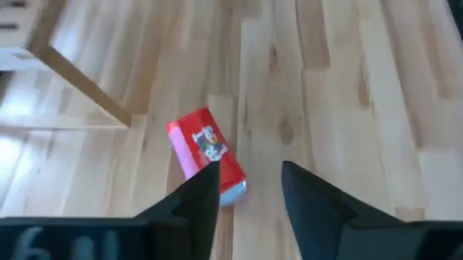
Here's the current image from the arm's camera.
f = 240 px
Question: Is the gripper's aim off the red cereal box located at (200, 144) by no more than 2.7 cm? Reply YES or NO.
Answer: NO

